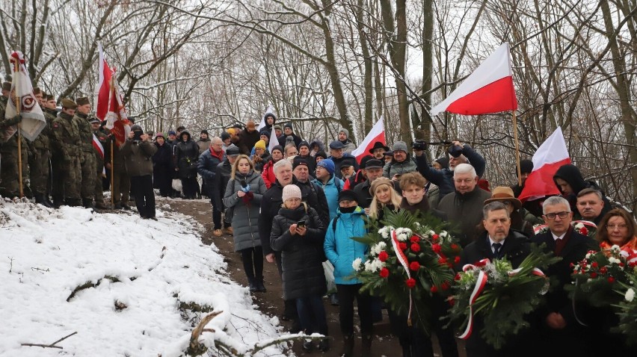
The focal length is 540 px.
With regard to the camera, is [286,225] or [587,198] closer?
[587,198]

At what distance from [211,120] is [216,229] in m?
20.7

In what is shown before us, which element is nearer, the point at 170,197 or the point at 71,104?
the point at 71,104

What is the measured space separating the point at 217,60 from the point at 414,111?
11328 mm

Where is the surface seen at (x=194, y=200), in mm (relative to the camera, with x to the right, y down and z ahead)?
(-3459, 617, 15102)

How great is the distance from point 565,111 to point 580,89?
9158mm

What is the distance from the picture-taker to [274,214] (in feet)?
23.0

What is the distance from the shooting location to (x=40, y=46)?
1780 centimetres

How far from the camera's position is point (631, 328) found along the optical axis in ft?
12.2

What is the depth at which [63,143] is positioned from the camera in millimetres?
9422

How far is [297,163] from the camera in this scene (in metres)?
7.39

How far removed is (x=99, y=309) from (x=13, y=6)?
1857 cm

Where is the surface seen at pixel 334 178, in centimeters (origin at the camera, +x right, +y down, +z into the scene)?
(25, -1, 836)

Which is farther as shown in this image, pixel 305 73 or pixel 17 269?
pixel 305 73

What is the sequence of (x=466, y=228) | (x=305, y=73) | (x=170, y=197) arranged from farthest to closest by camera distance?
(x=305, y=73) → (x=170, y=197) → (x=466, y=228)

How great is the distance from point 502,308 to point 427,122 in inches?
360

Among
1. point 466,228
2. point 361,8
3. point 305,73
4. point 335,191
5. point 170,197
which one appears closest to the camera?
point 466,228

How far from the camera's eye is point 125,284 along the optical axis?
621 cm

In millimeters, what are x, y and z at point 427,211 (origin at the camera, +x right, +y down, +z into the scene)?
(1138, 348, 5652)

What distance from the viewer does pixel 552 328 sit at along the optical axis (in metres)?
4.43

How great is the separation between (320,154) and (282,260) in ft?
15.7

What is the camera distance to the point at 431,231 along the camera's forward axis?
198 inches

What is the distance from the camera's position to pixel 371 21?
58.4 feet
